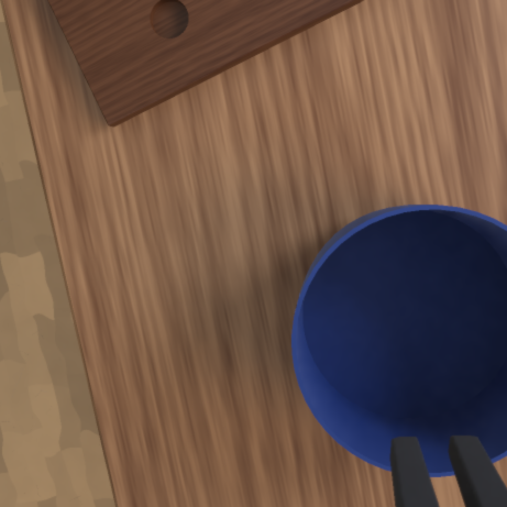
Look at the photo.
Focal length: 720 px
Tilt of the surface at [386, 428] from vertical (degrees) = 2
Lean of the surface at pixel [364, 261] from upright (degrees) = 90
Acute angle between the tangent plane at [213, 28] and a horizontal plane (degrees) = 0
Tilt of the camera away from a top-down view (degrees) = 7
